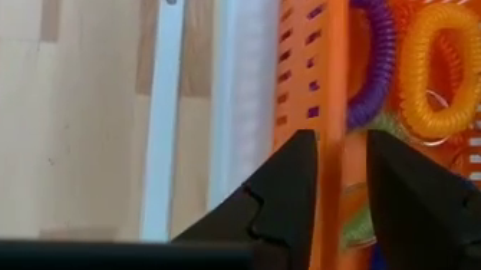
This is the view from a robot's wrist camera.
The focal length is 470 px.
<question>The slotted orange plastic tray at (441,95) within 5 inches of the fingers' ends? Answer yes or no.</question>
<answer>Yes.</answer>
